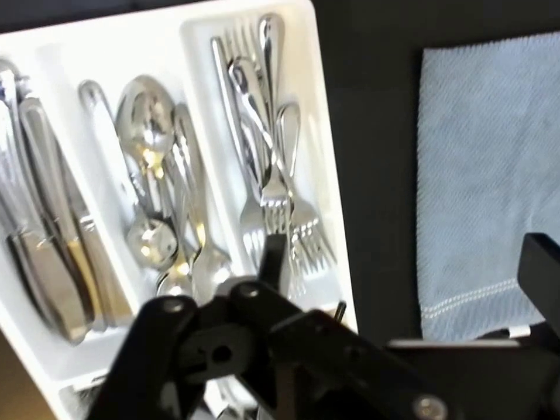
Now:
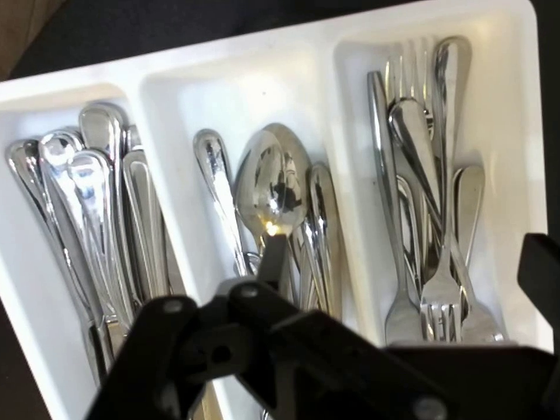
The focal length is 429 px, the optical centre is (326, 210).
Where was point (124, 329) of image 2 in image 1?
[37, 239]
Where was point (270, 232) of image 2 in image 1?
[147, 158]
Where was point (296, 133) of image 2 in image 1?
[160, 82]
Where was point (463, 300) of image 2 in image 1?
[290, 200]
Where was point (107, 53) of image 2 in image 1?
out of view
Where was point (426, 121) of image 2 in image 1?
[256, 74]
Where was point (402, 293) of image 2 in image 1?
[250, 196]
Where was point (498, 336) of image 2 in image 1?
[315, 221]
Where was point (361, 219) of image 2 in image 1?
[216, 145]
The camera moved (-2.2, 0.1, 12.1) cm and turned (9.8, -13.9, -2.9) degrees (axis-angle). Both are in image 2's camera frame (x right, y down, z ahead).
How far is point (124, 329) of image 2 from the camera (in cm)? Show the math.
Same point in image 1: (37, 239)
Lens distortion: small
Corrected for the turn = (37, 239) rotated by (-9.8, 13.9, 2.9) degrees = (162, 296)
Parallax in x = 162 - 124 = 38 px
Pixels from centre = 162 - 326 = -164 px
Depth = (focal length * move right - pixels from centre * move ahead) / parallax = (429 * (-2.2) - (-164) * 12.1) / 38 = (-943.8 - (-1984.4)) / 38 = 1040.6 / 38 = 27.4 cm
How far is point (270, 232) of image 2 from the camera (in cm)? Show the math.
Same point in image 1: (147, 158)
Lens distortion: small
Corrected for the turn = (147, 158) rotated by (-9.8, 13.9, 2.9) degrees = (262, 227)
Parallax in x = 262 - 270 = -8 px, too small to triangulate
Estimated depth ≈ 25.2 cm
